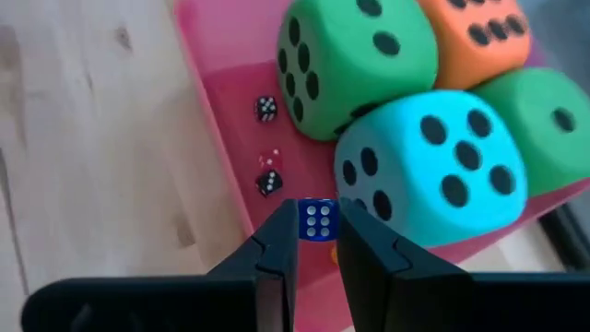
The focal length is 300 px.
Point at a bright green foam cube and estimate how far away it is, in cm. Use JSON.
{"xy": [357, 55], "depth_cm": 15.6}
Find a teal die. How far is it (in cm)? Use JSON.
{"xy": [429, 169], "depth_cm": 14.8}
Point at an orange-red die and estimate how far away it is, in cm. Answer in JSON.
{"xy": [480, 27], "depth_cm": 19.1}
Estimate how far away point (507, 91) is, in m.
0.18
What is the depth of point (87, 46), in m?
0.20
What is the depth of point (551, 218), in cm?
25.2
